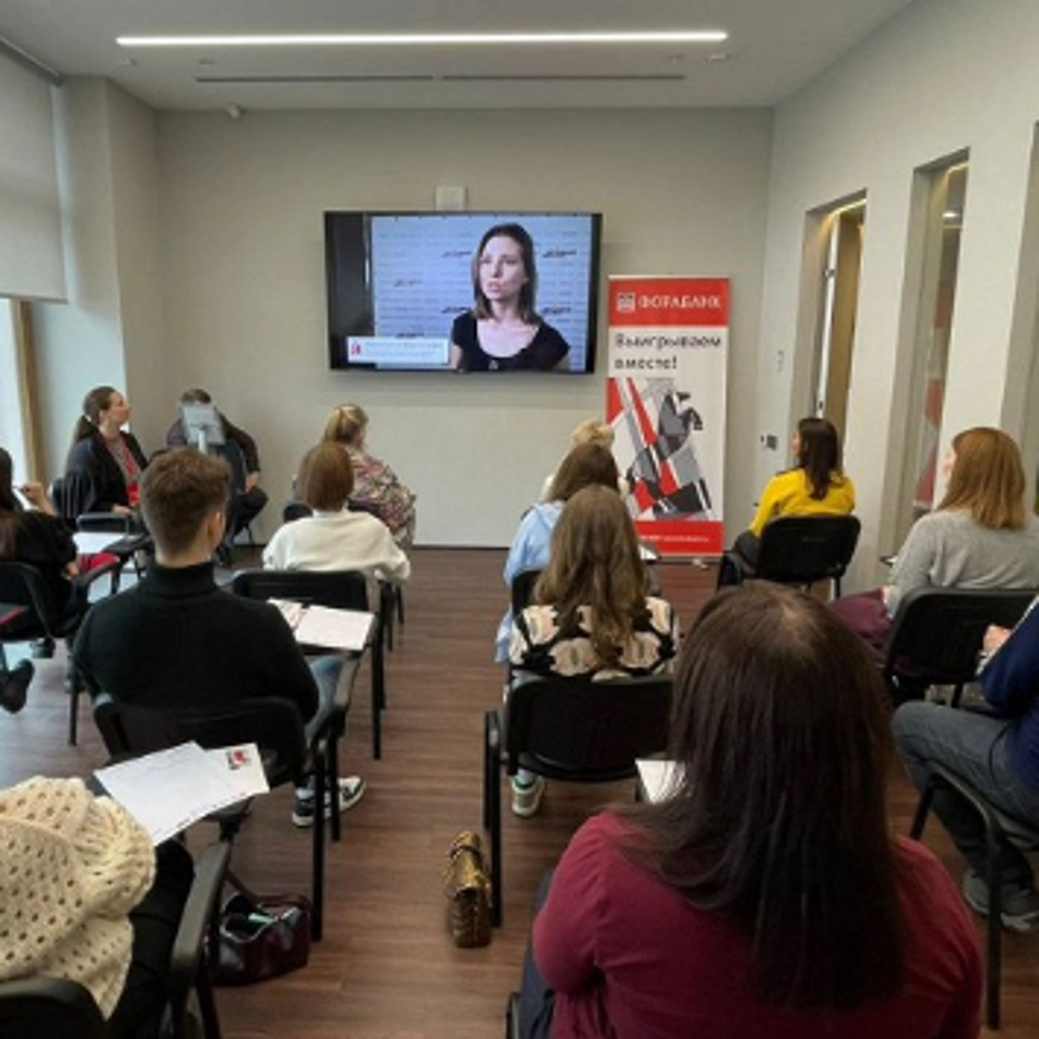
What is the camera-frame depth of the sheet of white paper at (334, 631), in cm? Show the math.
Edges: (295, 627), (372, 637)
Actual span parallel to the image plane ≈ 23.1 cm
Apparent span = √((372 − 295)² + (637 − 627)²) = 78 px
Focal length ≈ 840 px
Distance from the camera = focal length × actual span / apparent span = 840 × 23.1 / 78 = 248.8 cm
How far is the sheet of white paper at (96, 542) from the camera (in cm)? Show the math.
Edges: (73, 542), (126, 535)
Actual span parallel to the image plane ≈ 23.6 cm
Apparent span = √((126 − 73)² + (542 − 535)²) = 53 px
Distance from the camera = focal length × actual span / apparent span = 840 × 23.6 / 53 = 374.0 cm
